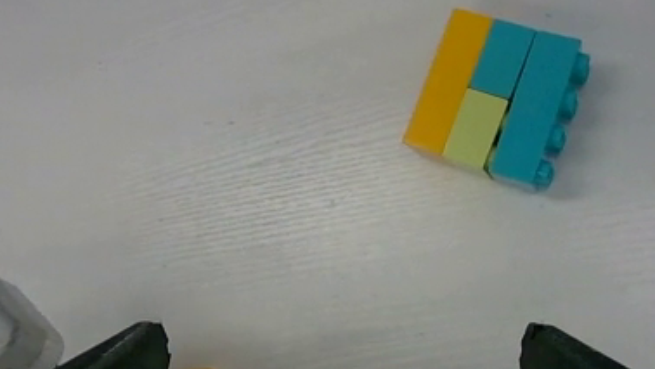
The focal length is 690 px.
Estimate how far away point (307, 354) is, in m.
0.343
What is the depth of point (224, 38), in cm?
37.2
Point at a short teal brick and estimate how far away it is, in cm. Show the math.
Pixel: (503, 59)
Endpoints: (489, 93), (515, 24)
Span in the image = √((515 - 489)² + (93 - 24)²) = 74 px
Physical span ≈ 3.1 cm
Depth = focal length × physical span / span in the image = 690 × 3.1 / 74 = 28.9 cm
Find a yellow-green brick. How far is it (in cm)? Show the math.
Pixel: (482, 111)
Endpoints: (462, 164), (488, 94)
Span in the image = √((488 - 462)² + (164 - 94)²) = 75 px
Physical span ≈ 3.1 cm
Depth = focal length × physical span / span in the image = 690 × 3.1 / 75 = 28.5 cm
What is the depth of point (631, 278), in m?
0.293
